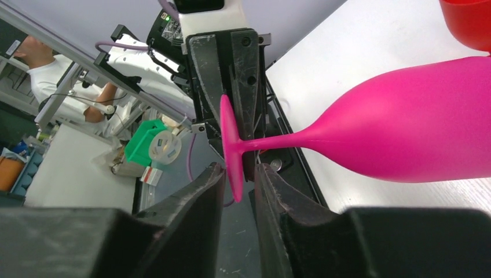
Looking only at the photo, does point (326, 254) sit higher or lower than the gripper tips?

lower

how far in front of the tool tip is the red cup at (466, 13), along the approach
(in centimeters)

17.5 cm

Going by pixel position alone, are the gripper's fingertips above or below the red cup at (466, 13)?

below

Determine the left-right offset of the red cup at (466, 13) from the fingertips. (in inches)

right 8.9 in

